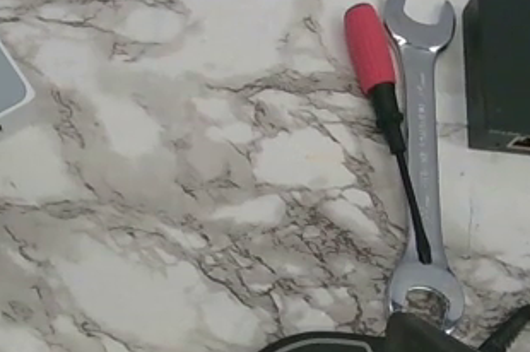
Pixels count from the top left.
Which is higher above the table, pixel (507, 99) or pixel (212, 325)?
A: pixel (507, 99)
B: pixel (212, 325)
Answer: A
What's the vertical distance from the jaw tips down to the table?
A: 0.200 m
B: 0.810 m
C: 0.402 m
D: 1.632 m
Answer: A
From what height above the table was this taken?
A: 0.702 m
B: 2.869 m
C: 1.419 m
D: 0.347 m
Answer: D
